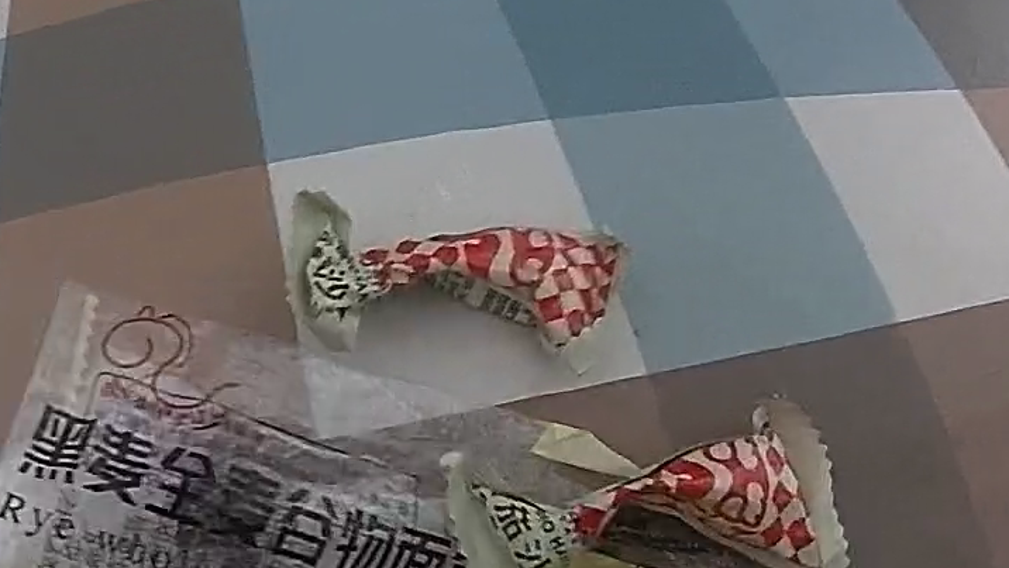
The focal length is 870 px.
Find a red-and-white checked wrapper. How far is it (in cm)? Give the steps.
Position in the image: (553, 285)
Endpoints: (290, 265), (605, 312)
Size in pixels = √((605 − 290)² + (312 − 265)²) = 318 px
Actual size ≈ 5.7 cm
Depth = focal length × actual size / size in pixels = 870 × 5.7 / 318 = 15.6 cm
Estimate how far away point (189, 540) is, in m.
0.126
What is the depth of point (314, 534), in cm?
13.0
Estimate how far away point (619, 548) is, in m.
0.135
